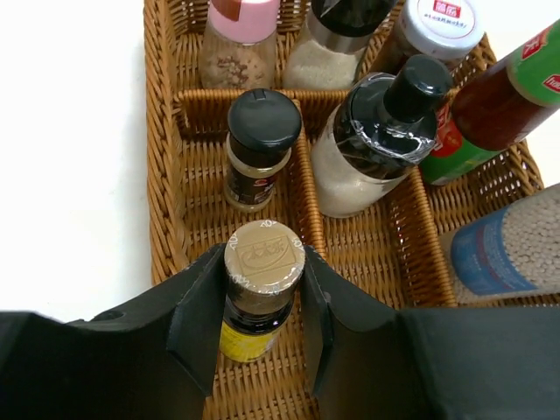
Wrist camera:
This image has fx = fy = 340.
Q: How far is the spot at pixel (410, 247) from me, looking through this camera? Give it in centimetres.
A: 26.7 centimetres.
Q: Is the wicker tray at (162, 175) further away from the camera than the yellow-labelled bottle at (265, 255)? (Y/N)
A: Y.
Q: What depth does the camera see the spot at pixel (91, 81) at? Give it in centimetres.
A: 29.9 centimetres.
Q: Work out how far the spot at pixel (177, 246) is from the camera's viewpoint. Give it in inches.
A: 8.5 inches.
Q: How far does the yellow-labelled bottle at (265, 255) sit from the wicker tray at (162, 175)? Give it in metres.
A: 0.132 metres.
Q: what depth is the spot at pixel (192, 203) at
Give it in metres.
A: 0.273 metres.
